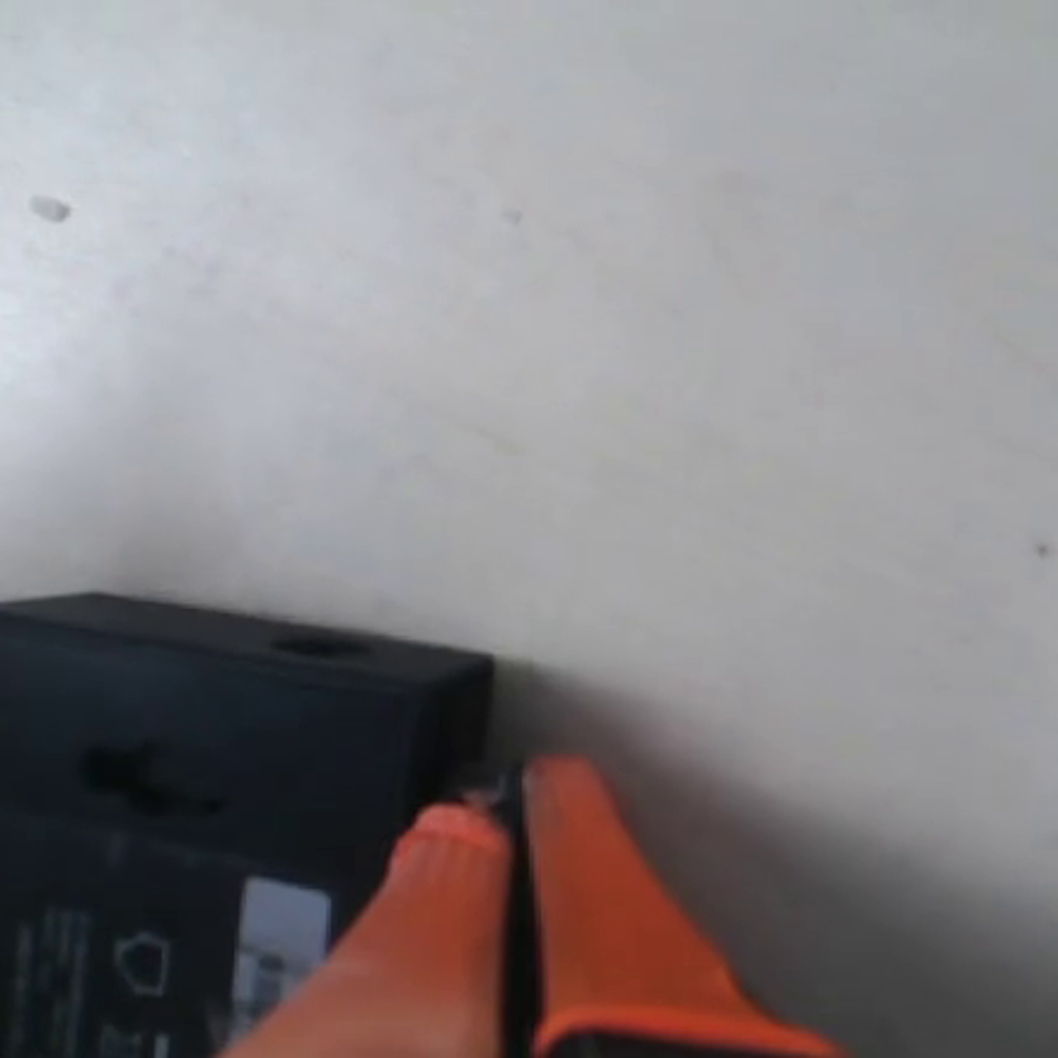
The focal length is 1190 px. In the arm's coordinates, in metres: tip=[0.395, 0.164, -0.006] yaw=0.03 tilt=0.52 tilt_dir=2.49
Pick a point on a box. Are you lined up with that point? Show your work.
Box: at (167, 822)
Spot straight below the gripper: (556, 820)
Error right in the image ~ -0.028 m
Error up in the image ~ 0.005 m
Image right, in the arm's axes = (cos(yaw), sin(yaw)) = (cos(0.03), sin(0.03)) = (1.000, 0.030)
Image up, in the arm's axes = (-sin(yaw), cos(yaw)) = (-0.030, 1.000)
Move = error right * image right + error up * image up = -0.028 * (1.000, 0.030) + 0.005 * (-0.030, 1.000) = (-0.028, 0.004) m
Goal = tip + move = (0.395, 0.164) + (-0.028, 0.004) = (0.367, 0.168) m
Length of the move = sqrt((-0.028)**2 + 0.004**2) = 0.028 m
Lined up (within 0.02 m)? 0.028 >= 0.02, so no
